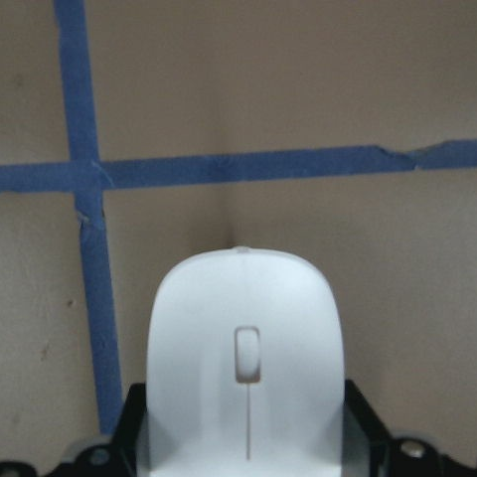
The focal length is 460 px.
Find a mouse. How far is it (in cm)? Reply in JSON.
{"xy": [245, 392], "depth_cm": 13.2}
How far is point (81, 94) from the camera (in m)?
0.156
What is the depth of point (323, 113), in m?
0.161
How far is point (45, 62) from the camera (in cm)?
15.4
